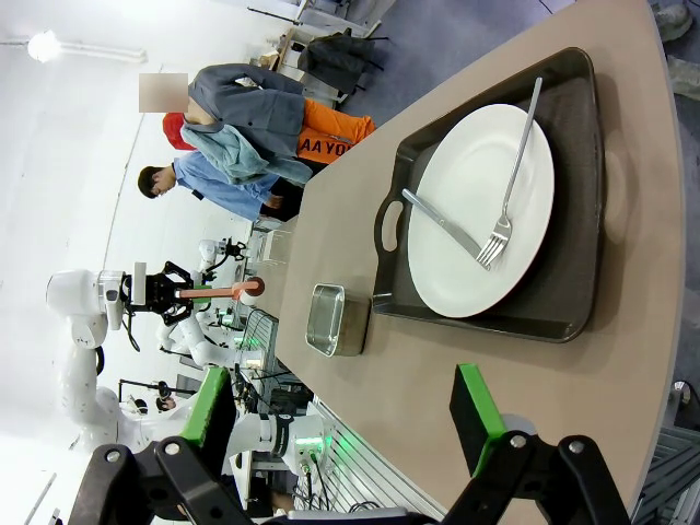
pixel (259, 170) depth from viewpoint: 1964 millimeters
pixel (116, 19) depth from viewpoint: 3277 millimeters
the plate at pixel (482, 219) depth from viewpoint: 440 millimeters
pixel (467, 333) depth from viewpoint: 445 millimeters
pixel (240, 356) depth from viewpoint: 2183 millimeters
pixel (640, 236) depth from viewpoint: 259 millimeters
